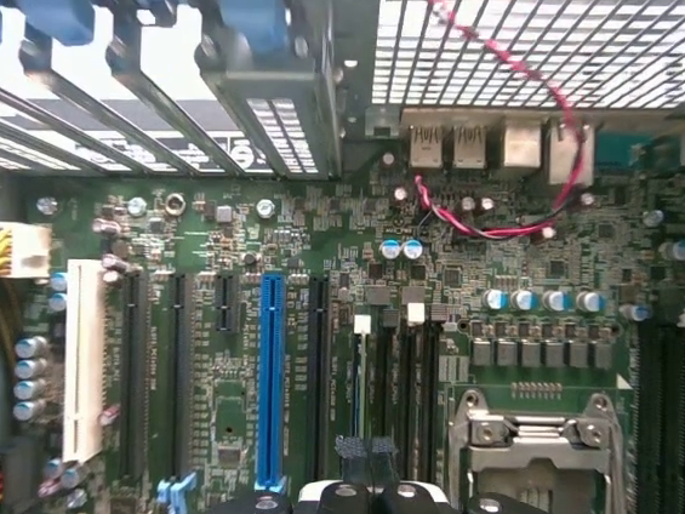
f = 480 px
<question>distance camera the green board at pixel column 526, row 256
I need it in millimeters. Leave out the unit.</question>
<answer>212</answer>
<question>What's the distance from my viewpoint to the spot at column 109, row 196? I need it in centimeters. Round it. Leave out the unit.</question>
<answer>22</answer>
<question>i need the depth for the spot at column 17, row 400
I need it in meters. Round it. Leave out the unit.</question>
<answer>0.21</answer>
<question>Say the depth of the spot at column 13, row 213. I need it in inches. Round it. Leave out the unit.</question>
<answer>8</answer>
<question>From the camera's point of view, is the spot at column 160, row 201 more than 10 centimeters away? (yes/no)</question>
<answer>Yes</answer>
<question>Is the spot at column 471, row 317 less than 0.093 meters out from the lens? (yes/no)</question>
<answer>No</answer>
